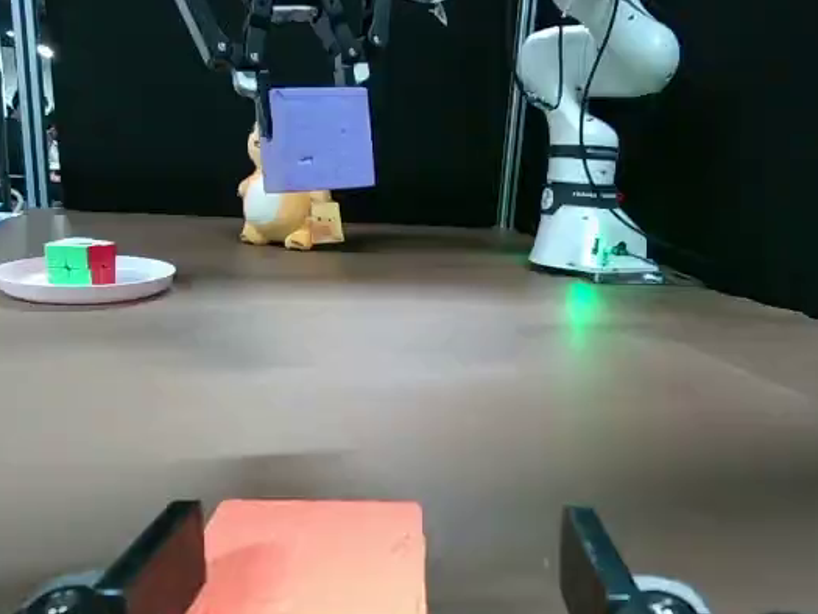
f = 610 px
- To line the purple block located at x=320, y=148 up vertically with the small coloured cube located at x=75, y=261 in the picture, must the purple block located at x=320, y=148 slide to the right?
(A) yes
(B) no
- B
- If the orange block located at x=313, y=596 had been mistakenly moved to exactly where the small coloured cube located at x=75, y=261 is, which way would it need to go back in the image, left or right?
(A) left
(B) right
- B
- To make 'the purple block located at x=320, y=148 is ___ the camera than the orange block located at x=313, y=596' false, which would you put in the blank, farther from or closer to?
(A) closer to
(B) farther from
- A
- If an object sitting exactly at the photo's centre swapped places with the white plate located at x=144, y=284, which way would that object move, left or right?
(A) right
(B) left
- B
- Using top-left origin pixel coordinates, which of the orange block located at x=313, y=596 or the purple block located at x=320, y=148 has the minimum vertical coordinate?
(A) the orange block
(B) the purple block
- B
